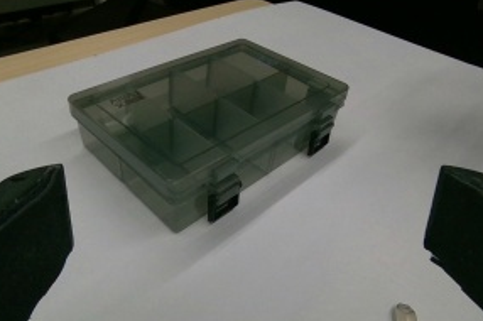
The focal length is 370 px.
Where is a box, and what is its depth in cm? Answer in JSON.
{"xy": [205, 142], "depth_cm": 25.5}
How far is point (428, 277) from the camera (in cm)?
24.0
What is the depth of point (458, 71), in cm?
48.9
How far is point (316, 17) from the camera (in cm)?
59.7
